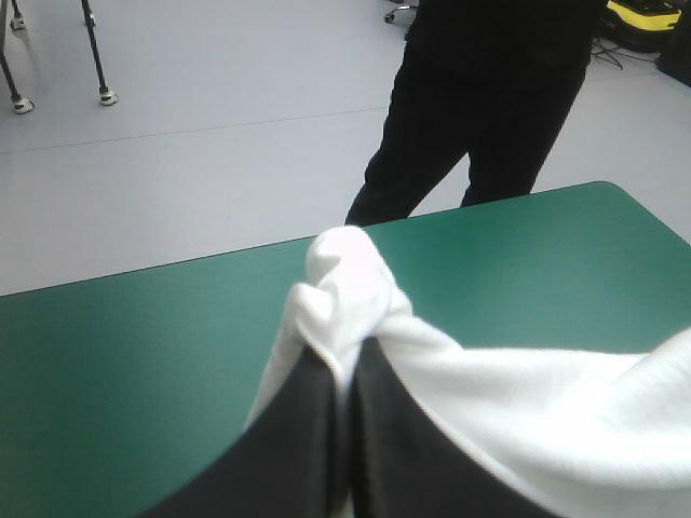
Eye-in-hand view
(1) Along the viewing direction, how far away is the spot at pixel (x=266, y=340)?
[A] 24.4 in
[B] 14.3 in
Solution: [A]
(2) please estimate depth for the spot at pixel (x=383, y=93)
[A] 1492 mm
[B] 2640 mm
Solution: [B]
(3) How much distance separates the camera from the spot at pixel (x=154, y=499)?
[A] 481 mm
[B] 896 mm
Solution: [A]
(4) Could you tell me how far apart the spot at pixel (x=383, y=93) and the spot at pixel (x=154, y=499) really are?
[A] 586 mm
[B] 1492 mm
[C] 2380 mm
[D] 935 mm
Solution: [C]
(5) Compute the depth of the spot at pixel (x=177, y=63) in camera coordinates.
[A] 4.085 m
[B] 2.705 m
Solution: [B]
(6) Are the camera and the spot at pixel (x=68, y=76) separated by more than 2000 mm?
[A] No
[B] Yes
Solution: [B]
